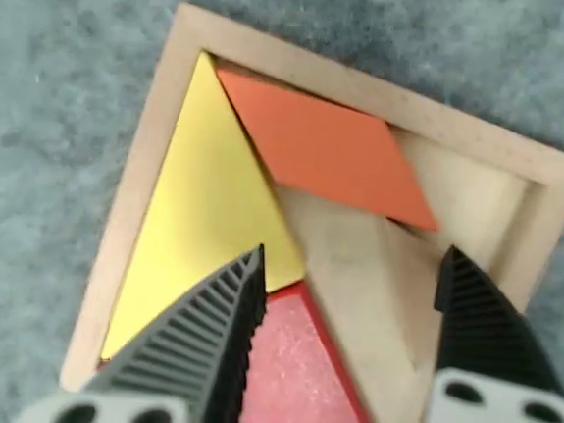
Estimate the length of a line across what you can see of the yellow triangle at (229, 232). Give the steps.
Real size ≈ 4.7 cm
Edges: (150, 205), (301, 257)
Size in pixels = √((301 − 150)² + (257 − 205)²) = 160 px
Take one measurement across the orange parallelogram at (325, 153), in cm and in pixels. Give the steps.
Real size ≈ 2.6 cm
Edges: (312, 193), (341, 105)
Size in pixels = √((341 − 312)² + (193 − 105)²) = 93 px
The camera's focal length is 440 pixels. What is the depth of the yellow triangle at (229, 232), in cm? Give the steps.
Distance from the camera = focal length × real size / size in pixels = 440 × 4.7 / 160 = 12.9 cm
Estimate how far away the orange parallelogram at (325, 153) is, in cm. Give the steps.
Distance from the camera = focal length × real size / size in pixels = 440 × 2.6 / 93 = 12.3 cm
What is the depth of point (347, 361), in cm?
14.1
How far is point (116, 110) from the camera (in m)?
0.134
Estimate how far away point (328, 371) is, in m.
0.136
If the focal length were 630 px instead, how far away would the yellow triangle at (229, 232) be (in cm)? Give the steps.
Distance from the camera = focal length × real size / size in pixels = 630 × 4.7 / 160 = 18.5 cm
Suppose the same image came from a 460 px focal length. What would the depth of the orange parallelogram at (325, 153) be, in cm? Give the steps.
Distance from the camera = focal length × real size / size in pixels = 460 × 2.6 / 93 = 12.9 cm
